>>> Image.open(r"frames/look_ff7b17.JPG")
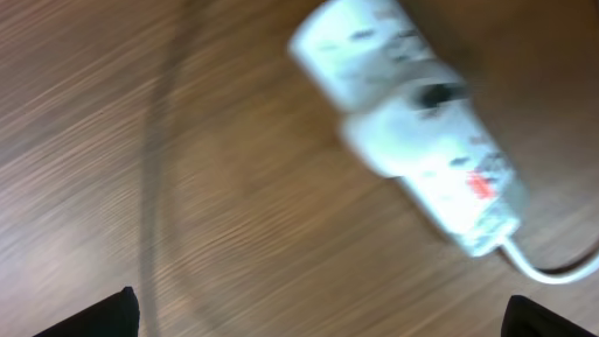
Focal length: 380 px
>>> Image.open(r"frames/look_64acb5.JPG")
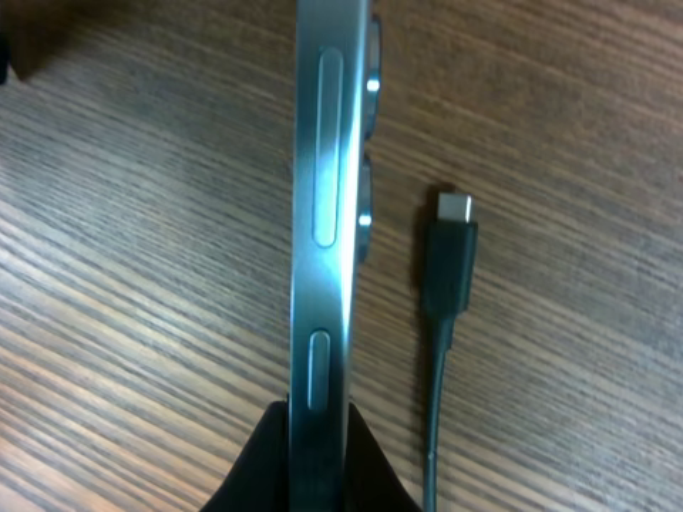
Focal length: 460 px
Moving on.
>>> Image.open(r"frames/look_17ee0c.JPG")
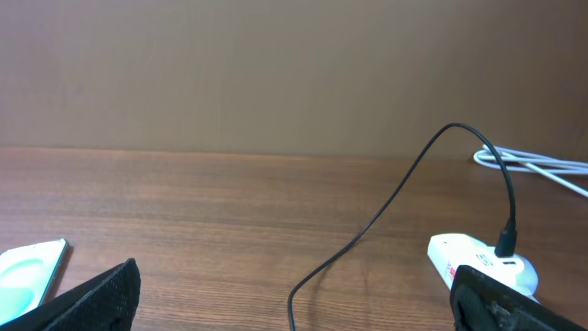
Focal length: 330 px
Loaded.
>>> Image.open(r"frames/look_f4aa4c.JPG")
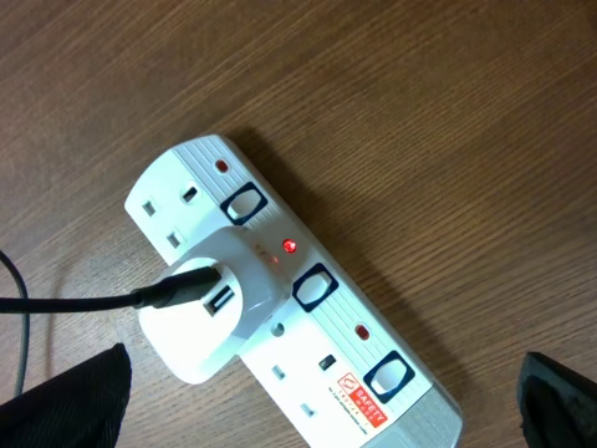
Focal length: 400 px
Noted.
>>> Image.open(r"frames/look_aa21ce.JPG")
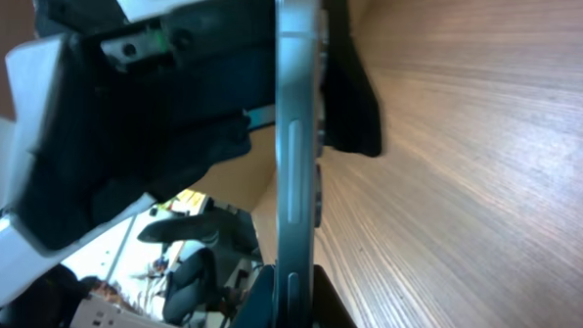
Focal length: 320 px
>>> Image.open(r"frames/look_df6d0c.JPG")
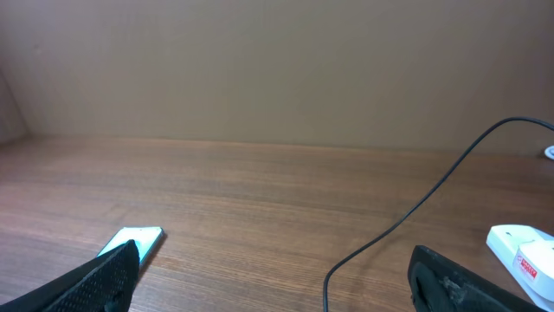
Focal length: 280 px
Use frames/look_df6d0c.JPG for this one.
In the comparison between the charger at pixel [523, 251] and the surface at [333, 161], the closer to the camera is the charger at pixel [523, 251].
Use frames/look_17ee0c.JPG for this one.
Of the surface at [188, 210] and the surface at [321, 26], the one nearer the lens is the surface at [188, 210].
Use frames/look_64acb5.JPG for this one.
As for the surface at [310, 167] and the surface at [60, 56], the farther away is the surface at [60, 56].
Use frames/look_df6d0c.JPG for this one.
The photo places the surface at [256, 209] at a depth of 17.1 in.
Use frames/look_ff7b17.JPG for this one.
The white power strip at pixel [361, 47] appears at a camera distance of 9.4 in.
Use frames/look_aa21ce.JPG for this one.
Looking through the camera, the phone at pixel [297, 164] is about 2.5 in away.
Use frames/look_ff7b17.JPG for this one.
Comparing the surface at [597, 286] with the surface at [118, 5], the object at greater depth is the surface at [597, 286].
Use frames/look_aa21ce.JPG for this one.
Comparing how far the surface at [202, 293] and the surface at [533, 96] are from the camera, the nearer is the surface at [533, 96].
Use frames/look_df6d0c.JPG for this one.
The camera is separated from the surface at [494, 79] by 19.2 in.
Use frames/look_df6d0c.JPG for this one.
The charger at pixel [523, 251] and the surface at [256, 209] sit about 12.6 in from each other.
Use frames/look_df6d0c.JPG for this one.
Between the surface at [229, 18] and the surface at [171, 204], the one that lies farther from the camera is the surface at [229, 18].
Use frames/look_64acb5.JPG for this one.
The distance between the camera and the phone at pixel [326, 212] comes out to 2.4 in.
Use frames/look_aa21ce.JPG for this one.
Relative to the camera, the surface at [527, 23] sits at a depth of 15.3 in.
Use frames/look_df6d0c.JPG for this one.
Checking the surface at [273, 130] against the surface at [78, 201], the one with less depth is the surface at [78, 201].
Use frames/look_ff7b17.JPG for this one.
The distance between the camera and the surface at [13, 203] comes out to 10.0 in.
